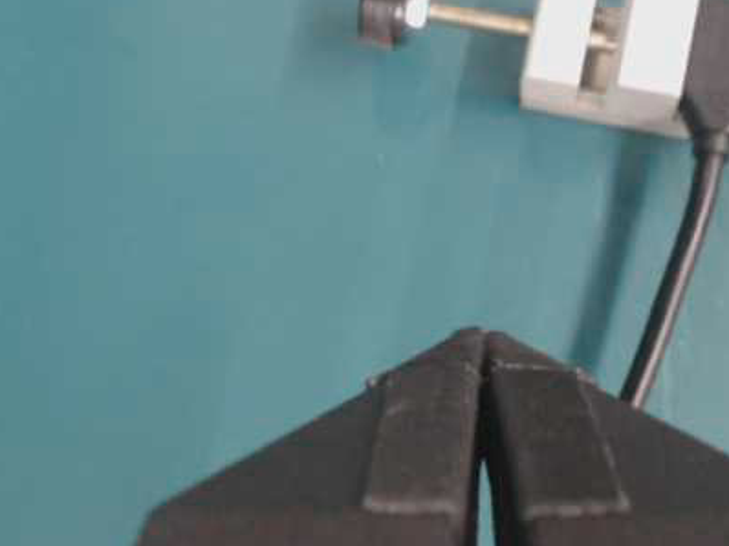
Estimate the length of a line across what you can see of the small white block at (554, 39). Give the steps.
True span: about 1.2 cm
Edge pixels: (532, 35), (587, 46)
Apparent span = sqrt((587 - 532)^2 + (46 - 35)^2) = 56 px
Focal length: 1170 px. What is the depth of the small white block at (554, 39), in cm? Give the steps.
Depth = focal length * true span / apparent span = 1170 * 1.2 / 56 = 25.1 cm
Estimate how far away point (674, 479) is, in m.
0.09
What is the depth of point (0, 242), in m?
0.25
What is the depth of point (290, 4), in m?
0.27
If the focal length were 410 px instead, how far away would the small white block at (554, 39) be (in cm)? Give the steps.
Depth = focal length * true span / apparent span = 410 * 1.2 / 56 = 8.8 cm
